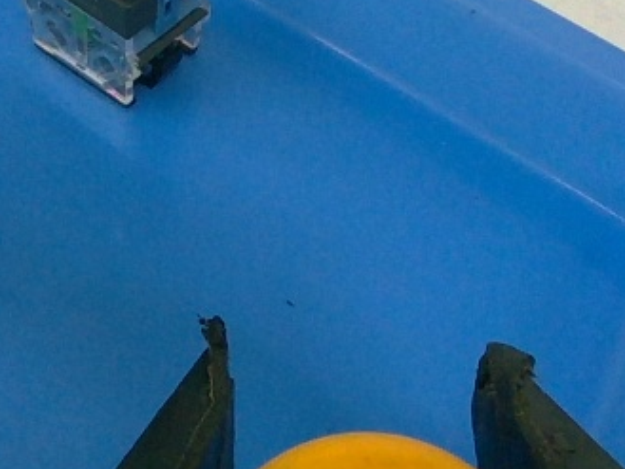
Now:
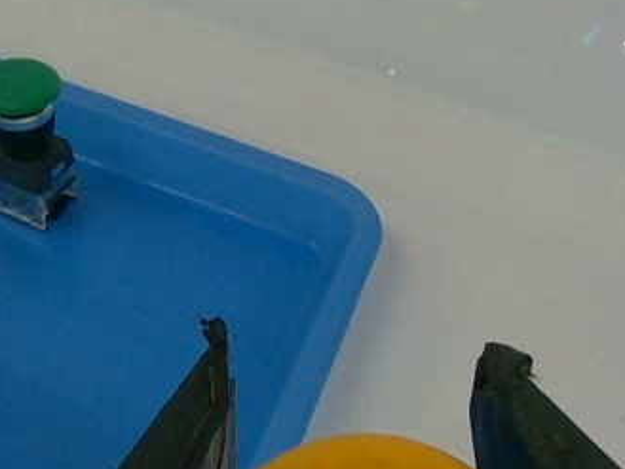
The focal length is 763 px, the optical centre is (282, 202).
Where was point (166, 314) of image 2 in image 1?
[345, 329]
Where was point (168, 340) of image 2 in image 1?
[345, 393]
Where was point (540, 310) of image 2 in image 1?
out of view
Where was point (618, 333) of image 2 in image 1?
out of view
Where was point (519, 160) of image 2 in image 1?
out of view
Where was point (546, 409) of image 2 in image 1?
on the gripper
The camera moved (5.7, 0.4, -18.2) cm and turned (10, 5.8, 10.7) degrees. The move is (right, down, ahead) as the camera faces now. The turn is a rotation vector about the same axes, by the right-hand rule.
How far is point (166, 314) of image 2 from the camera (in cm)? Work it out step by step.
Match in image 1: (345, 329)
Lens distortion: small
With the camera's turn undone = (345, 329) rotated by (-10, -5.8, -10.7) degrees = (305, 462)
Shift in y = 462 - 314 = 148 px
Pixels from centre = 462 - 202 = 260 px
Depth = (focal length · move down - pixels from centre · move ahead) / shift = (763 · 0.4 - 260 · (-18.2)) / 148 = (305.2 - (-4732)) / 148 = 5037.2 / 148 = 34.0 cm
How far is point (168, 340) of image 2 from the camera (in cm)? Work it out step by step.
Match in image 1: (345, 393)
Lens distortion: small
With the camera's turn undone = (345, 393) rotated by (-10, -5.8, -10.7) degrees = (318, 531)
Shift in y = 531 - 340 = 191 px
Pixels from centre = 531 - 202 = 329 px
Depth = (focal length · move down - pixels from centre · move ahead) / shift = (763 · 0.4 - 329 · (-18.2)) / 191 = (305.2 - (-5987.8)) / 191 = 6293 / 191 = 32.9 cm
